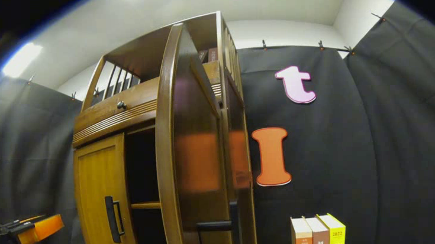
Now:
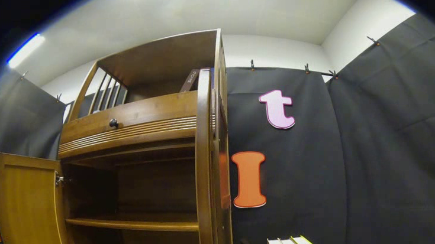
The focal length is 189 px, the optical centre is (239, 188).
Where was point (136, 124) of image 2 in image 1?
[143, 103]
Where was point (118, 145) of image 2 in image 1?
[127, 125]
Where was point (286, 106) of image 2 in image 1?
[304, 81]
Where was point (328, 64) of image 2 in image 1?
[342, 41]
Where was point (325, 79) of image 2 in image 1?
[342, 55]
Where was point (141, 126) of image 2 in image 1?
[147, 104]
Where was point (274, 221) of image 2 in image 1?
[301, 200]
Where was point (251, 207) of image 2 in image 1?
[275, 185]
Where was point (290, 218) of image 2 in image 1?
[317, 196]
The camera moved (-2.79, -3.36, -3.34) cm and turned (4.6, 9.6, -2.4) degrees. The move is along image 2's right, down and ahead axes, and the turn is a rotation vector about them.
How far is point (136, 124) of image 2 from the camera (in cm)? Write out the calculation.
Match in image 1: (143, 103)
Lens distortion: too large to triangulate
Depth by eye ≈ 32.1 cm
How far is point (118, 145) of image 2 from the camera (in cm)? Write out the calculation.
Match in image 1: (127, 125)
Lens distortion: too large to triangulate
Depth by eye ≈ 31.7 cm
